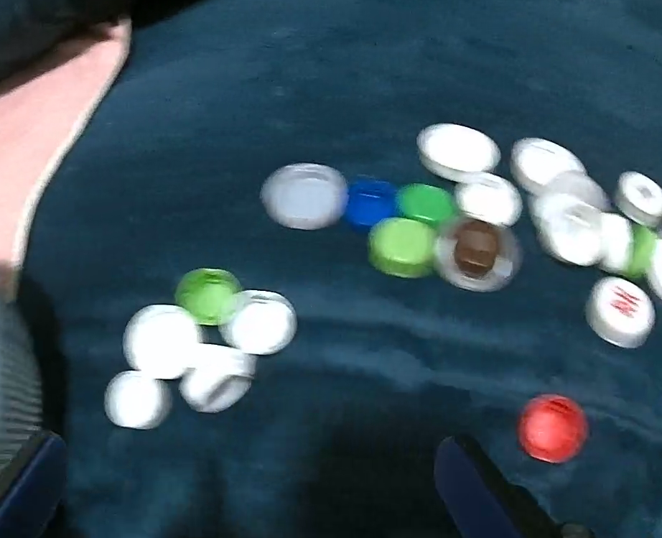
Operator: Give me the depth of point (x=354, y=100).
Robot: 29.3 cm.
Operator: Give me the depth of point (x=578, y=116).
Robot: 24.5 cm.
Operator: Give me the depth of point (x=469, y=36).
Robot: 31.3 cm.
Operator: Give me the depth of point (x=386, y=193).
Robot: 24.0 cm.
